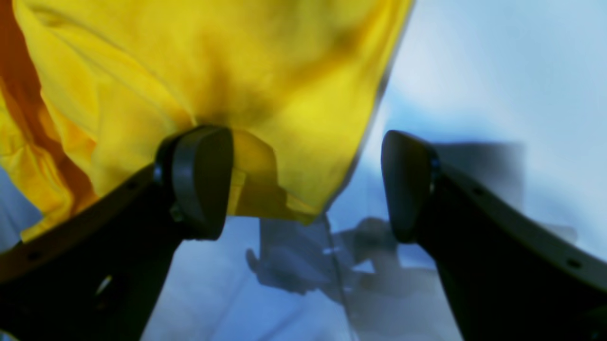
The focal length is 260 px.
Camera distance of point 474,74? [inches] 3.7in
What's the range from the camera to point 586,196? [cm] 8.8cm
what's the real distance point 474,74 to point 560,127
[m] 0.033m
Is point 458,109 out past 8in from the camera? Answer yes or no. No
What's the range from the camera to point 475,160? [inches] 4.0in
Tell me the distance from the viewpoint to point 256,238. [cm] 15.0cm
